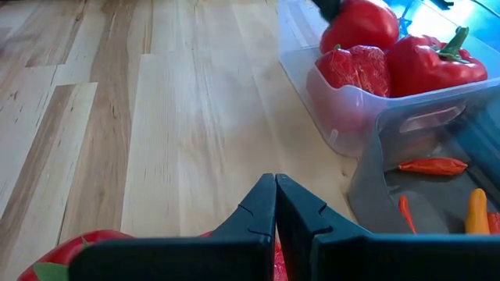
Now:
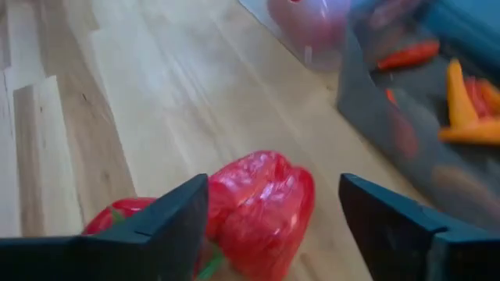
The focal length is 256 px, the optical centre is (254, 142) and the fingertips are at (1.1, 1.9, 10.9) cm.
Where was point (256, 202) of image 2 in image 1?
out of view
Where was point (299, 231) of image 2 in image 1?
out of view
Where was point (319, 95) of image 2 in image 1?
[333, 178]
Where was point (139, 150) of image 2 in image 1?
[141, 178]
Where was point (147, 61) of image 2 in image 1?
[181, 95]
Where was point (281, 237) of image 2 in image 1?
out of view
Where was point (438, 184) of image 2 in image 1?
out of view
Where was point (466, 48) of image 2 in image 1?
[495, 177]
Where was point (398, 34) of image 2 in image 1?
[429, 141]
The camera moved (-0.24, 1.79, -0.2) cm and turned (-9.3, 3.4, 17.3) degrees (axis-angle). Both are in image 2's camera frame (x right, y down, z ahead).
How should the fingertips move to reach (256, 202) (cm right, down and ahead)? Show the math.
Same point in image 1: out of view, so can't triangulate
Depth by eye ~ 13.1 cm
Right of the camera = (x - centre x) * depth / focal length = (256 - 254) * 13.1 / 256 = 0.1 cm
Down from the camera = (y - centre y) * depth / focal length = (202 - 142) * 13.1 / 256 = 3.1 cm
From the fingertips = (right, down, depth) - fingertips = (0.1, 3.1, 13.1) - (1.1, 1.9, 10.9) = (-1.0, 1.2, 2.2) cm
If I closed now, would that point be between the fingertips? no
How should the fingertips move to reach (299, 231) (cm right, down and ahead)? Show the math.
Same point in image 1: out of view, so can't triangulate
Depth by eye ~ 13.2 cm
Right of the camera = (x - centre x) * depth / focal length = (299 - 254) * 13.2 / 256 = 2.3 cm
Down from the camera = (y - centre y) * depth / focal length = (231 - 142) * 13.2 / 256 = 4.6 cm
From the fingertips = (right, down, depth) - fingertips = (2.3, 4.6, 13.2) - (1.1, 1.9, 10.9) = (1.2, 2.7, 2.3) cm
If I closed now, would that point be between the fingertips? no
